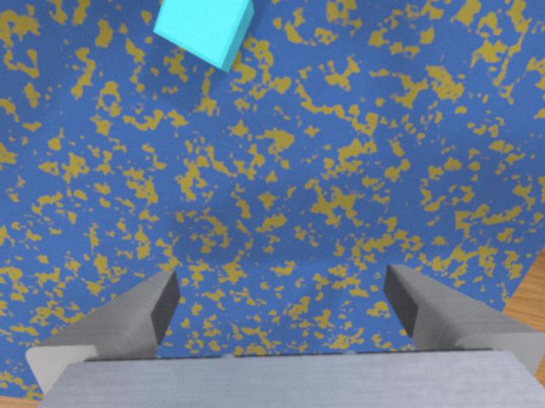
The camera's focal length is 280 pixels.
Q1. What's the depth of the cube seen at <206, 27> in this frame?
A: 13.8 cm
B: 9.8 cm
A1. B

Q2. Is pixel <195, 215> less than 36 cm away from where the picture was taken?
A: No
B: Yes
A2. B

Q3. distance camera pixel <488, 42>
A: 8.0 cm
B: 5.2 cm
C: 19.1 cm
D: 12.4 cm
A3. D

